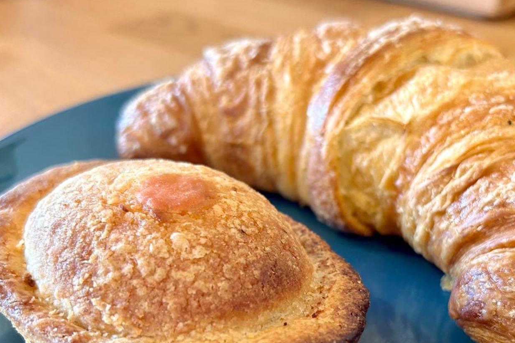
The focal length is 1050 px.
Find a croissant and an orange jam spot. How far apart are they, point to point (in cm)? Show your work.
Croissant: at (418, 167), depth ~ 28.5 cm
Orange jam spot: at (174, 194), depth ~ 23.6 cm
Gap across the image ~ 6.0 cm
Depth gap = 28.5 - 23.6 = 4.9 cm
Distance = sqrt(gap across the image**2 + depth gap**2) = sqrt(6.0**2 + 4.9**2) = 7.7 cm
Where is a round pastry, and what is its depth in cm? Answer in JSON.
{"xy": [175, 300], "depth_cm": 22.0}
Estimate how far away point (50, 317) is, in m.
0.23
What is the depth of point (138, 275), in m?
0.22
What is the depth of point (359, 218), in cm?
30.4
